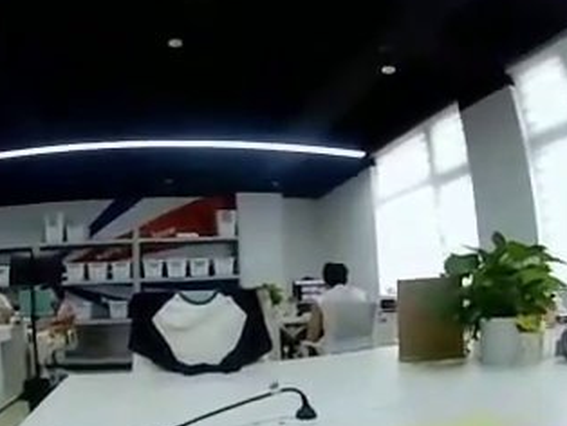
(1) Which one is farther, camera-wise: the spot at 15,208 or the spot at 508,266?
Solution: spot at 15,208
(2) Along the viewing direction, how far away is the spot at 300,163 in m? Leave out the unit.
Solution: 5.22
(3) distance camera the spot at 109,233
(Unit: m) Leave out the unit.
Solution: 5.20
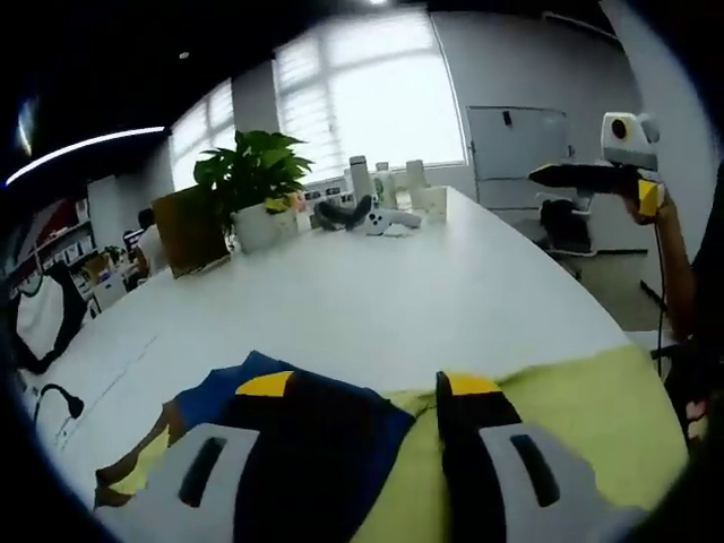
(4) Which one is farther, camera-wise: the spot at 433,148 or the spot at 329,359?
Solution: spot at 433,148
(5) Along the viewing direction, how far away is the spot at 468,306 in m? Leave out the unit.
Solution: 0.23
(6) distance camera the spot at 347,141
(Unit: m) Leave out the unit.
Solution: 2.02
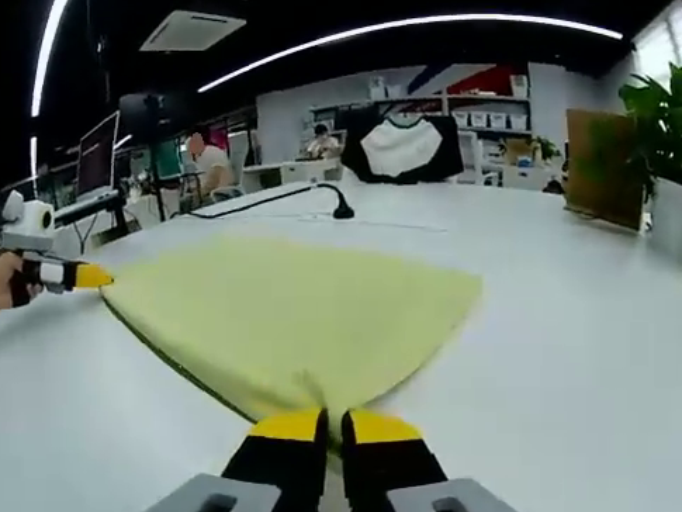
(7) Which one is farther, camera-wise: the spot at 255,365 or the spot at 450,76?
Solution: spot at 450,76
(8) Along the viewing direction, how far away is the spot at 461,259 in m? Leave out the unit.
Solution: 0.31
(9) distance camera the spot at 325,97
(Unit: m) Leave out the unit.
Solution: 5.42
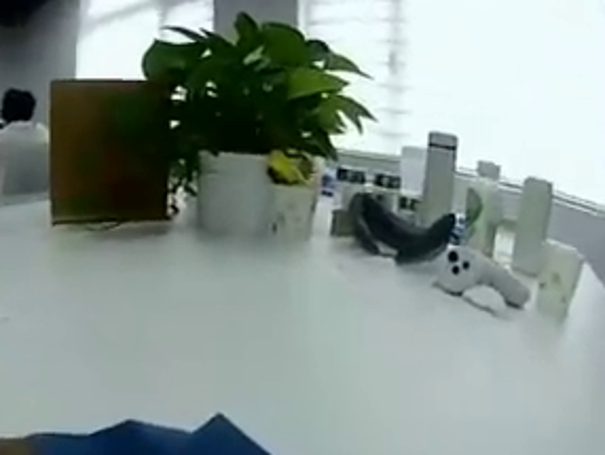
(10) Which one is farther, camera-wise: the spot at 525,151 or the spot at 309,56?
Solution: spot at 525,151
(11) Along the viewing direction, how far away is the spot at 398,229 in m? Leave out the unit.
Solution: 0.70
(12) distance camera the spot at 343,219
(Unit: m) Leave out the unit.
Solution: 0.80
